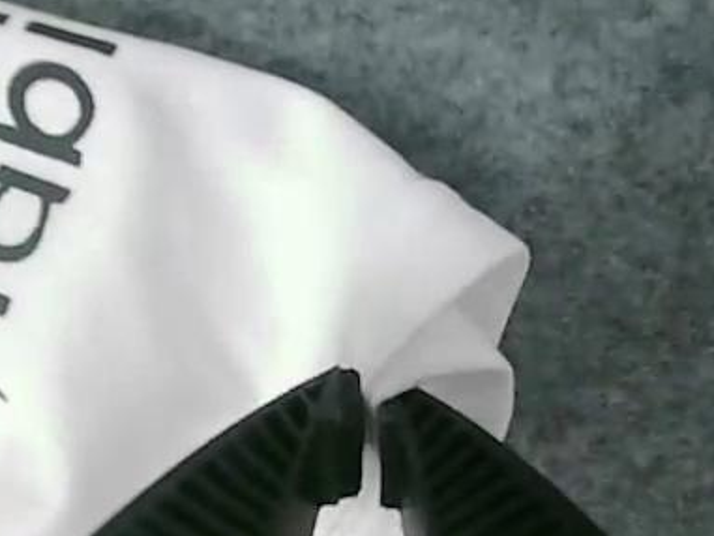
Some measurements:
**Question:** For this image, is the white shirt @ (x=85, y=332) less than 53 millimetres away from the camera?
**Answer:** no

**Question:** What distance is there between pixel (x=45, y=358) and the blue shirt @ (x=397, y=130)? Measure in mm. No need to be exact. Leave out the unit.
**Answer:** no blue shirt visible

